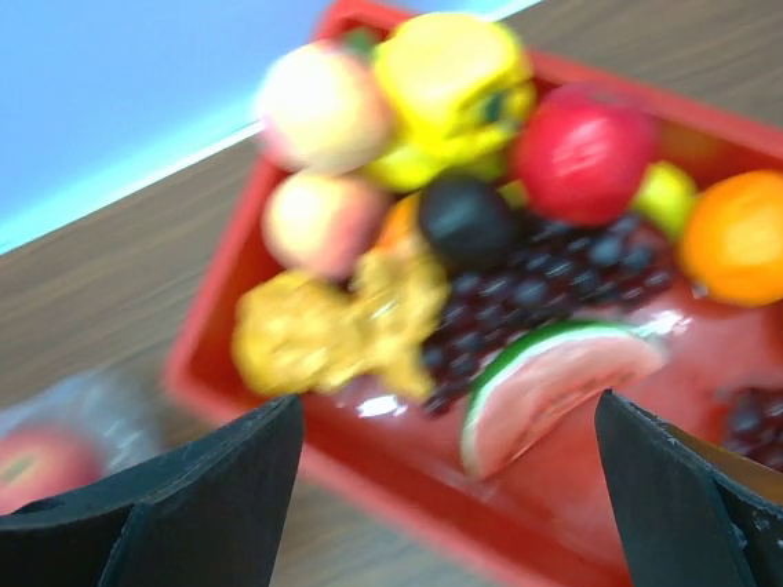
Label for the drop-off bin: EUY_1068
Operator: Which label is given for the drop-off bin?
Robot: EUY_1068
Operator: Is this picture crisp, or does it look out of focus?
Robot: It looks out of focus, with soft, blurry edges on most things.
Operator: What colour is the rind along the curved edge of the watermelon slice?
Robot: The rind is green.
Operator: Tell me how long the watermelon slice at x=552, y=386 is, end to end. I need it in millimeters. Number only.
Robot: 132
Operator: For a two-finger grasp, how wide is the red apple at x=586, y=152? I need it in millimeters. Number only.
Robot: 68
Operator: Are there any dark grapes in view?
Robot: Yes, there are.
